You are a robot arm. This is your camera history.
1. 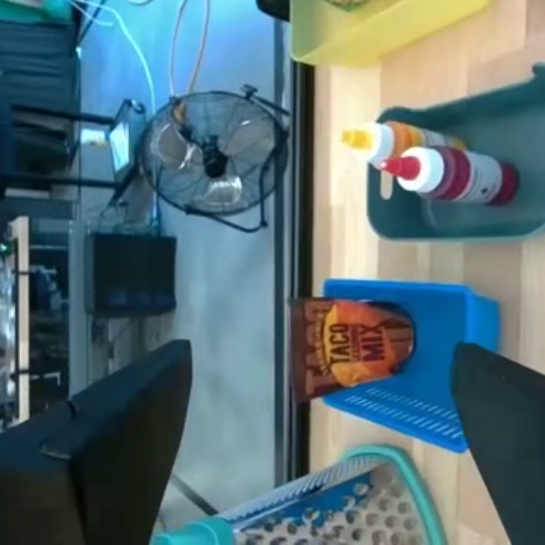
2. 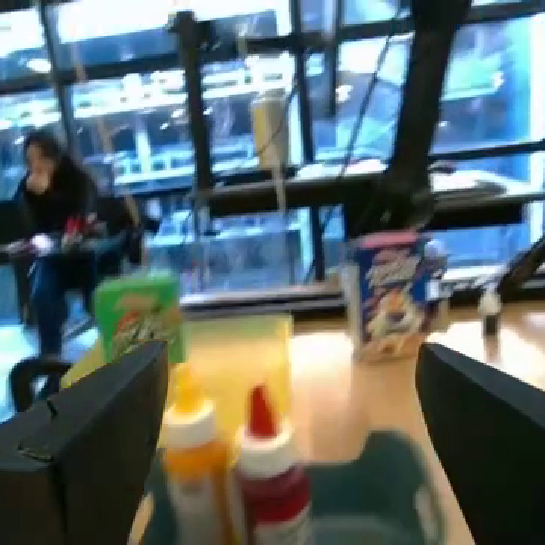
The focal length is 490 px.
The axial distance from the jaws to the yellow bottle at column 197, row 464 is 106 mm.
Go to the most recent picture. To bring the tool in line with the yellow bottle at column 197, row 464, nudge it left.
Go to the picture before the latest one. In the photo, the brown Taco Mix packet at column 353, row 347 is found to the right of the gripper.
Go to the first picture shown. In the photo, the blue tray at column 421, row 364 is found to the right of the gripper.
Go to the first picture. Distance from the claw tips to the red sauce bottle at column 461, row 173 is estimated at 246 mm.
